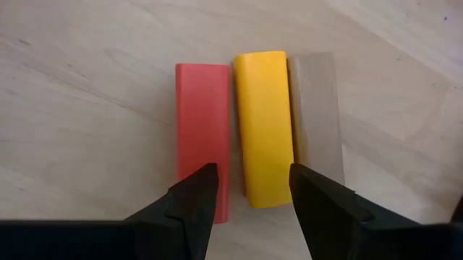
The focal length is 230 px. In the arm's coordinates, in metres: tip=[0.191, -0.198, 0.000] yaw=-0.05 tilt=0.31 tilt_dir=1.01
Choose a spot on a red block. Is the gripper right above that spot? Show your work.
Red block: at (201, 79)
Spot straight below the gripper: (254, 169)
Offset right in the image: about -0.024 m
Offset up in the image: about 0.042 m
Image right, in the arm's axes = (cos(yaw), sin(yaw)) = (cos(-0.05), sin(-0.05)) = (0.999, -0.050)
Image up, in the arm's axes = (-sin(yaw), cos(yaw)) = (0.050, 0.999)
Move = offset right * image right + offset up * image up = -0.024 * (0.999, -0.050) + 0.042 * (0.050, 0.999) = (-0.022, 0.043) m
Target = tip + move = (0.191, -0.198) + (-0.022, 0.043) = (0.169, -0.155) m
Length of the move = sqrt((-0.022)^2 + 0.043^2) = 0.048 m
Lined up (within 0.02 m)? 0.048 >= 0.02, so no
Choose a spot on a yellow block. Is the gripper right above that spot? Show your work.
Yellow block: at (262, 91)
Spot straight below the gripper: (254, 169)
Offset right in the image: about 0.003 m
Offset up in the image: about 0.037 m
Image right, in the arm's axes = (cos(yaw), sin(yaw)) = (cos(-0.05), sin(-0.05)) = (0.999, -0.050)
Image up, in the arm's axes = (-sin(yaw), cos(yaw)) = (0.050, 0.999)
Move = offset right * image right + offset up * image up = 0.003 * (0.999, -0.050) + 0.037 * (0.050, 0.999) = (0.005, 0.037) m
Target = tip + move = (0.191, -0.198) + (0.005, 0.037) = (0.196, -0.161) m
Length of the move = sqrt(0.005^2 + 0.037^2) = 0.037 m
Lined up (within 0.02 m)? 0.037 >= 0.02, so no
